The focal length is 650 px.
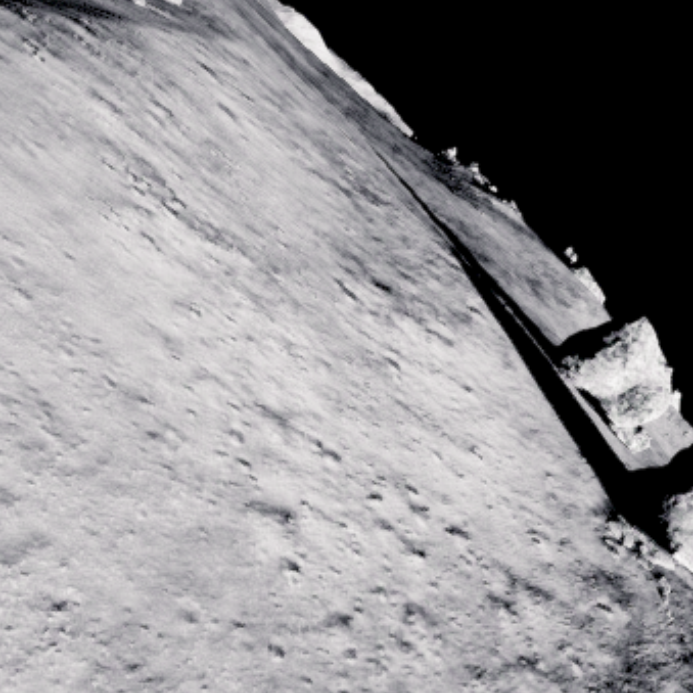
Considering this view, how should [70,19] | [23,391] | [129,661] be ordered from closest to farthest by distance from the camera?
[129,661] → [23,391] → [70,19]

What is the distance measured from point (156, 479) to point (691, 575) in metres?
31.0

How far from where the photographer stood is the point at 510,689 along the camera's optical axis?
18227 mm

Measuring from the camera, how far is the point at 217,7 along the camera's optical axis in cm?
3884

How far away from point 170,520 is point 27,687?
14.3 ft

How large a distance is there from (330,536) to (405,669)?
368 cm

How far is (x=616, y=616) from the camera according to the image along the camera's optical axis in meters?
25.3

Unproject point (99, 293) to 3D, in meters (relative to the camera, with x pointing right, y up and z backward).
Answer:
(-5.62, 1.17, -14.87)

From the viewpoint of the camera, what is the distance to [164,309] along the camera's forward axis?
54.2ft

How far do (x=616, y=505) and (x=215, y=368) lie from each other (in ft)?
80.6

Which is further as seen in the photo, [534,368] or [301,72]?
[301,72]

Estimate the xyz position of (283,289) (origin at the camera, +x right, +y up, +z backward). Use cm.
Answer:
(-214, 187, -2226)

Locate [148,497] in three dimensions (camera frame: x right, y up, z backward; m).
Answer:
(-3.91, -3.02, -12.70)

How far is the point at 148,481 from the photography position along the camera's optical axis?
1295 centimetres

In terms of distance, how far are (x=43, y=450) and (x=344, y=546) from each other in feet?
27.2

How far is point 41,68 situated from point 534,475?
23.9m

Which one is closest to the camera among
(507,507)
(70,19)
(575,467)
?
(70,19)

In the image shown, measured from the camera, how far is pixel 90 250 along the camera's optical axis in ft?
50.7

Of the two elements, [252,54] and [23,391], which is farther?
[252,54]

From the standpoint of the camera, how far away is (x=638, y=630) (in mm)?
25712

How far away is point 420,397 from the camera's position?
25573mm

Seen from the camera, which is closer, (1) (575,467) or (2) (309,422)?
(2) (309,422)

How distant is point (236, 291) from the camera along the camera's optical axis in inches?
781
